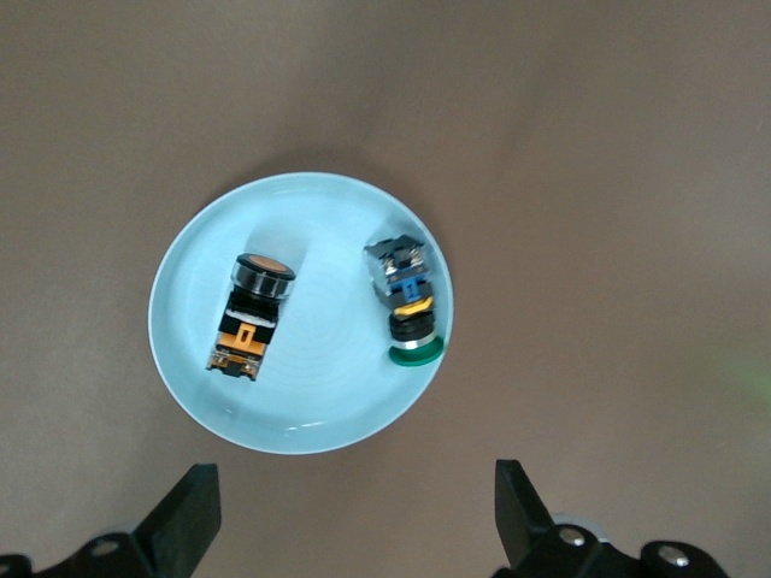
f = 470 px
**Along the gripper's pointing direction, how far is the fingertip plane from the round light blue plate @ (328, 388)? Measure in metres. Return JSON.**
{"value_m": 0.159}

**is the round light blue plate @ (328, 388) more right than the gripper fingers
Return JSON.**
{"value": false}

